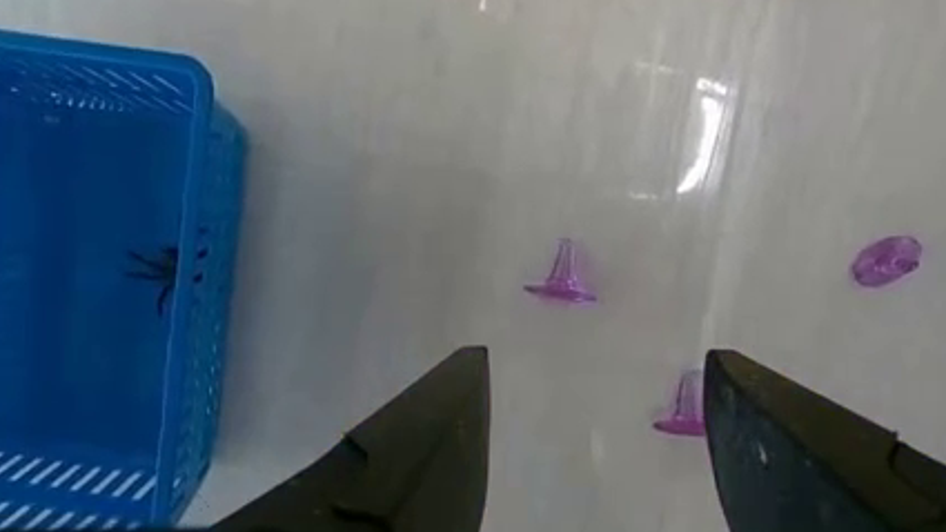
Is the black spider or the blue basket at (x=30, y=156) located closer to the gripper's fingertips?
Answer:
The black spider.
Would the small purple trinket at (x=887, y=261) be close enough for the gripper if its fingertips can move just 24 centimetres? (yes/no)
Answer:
Yes.
